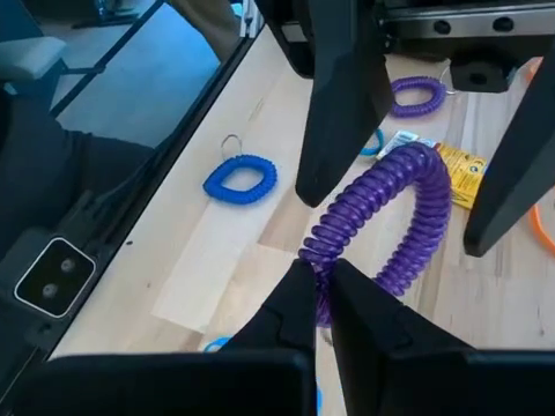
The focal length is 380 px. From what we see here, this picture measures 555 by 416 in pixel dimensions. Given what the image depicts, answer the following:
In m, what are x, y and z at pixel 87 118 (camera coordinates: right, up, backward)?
(-0.879, 0.415, -1.762)

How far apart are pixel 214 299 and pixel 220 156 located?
129mm

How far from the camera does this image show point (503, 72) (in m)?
0.139

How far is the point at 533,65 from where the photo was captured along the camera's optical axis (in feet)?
1.045

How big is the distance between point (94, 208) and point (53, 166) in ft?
1.218

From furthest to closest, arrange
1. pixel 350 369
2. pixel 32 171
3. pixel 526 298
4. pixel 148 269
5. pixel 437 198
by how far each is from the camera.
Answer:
pixel 32 171
pixel 148 269
pixel 526 298
pixel 437 198
pixel 350 369

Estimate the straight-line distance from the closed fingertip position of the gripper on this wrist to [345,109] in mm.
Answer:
58

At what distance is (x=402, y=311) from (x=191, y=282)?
212mm

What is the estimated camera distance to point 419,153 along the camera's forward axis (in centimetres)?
10.7

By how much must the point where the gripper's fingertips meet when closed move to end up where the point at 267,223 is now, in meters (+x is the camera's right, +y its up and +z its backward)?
(-0.022, 0.007, -0.170)

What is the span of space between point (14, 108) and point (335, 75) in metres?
0.608

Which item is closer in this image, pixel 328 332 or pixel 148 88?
pixel 328 332

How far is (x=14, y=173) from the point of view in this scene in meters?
0.520

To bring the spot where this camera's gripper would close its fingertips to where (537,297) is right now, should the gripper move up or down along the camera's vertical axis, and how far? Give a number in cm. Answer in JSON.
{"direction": "down", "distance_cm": 3.5}

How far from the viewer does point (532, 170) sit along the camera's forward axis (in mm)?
88

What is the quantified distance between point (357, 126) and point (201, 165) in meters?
0.206

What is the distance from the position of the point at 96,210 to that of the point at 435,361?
0.911 feet

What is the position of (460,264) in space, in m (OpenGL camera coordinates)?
(0.117, -0.036, -0.235)

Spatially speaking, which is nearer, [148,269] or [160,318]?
[160,318]

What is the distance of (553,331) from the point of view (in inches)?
8.01

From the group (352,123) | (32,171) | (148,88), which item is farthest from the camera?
(148,88)

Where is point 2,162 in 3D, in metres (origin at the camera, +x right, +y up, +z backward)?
(-0.366, 0.061, -0.510)

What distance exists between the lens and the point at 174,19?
85.15 inches

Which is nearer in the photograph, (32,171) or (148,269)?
(148,269)

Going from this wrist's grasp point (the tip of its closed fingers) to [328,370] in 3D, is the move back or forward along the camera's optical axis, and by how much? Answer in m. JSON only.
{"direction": "forward", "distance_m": 0.106}

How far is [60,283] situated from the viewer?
0.808 feet

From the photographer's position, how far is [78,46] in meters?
2.180
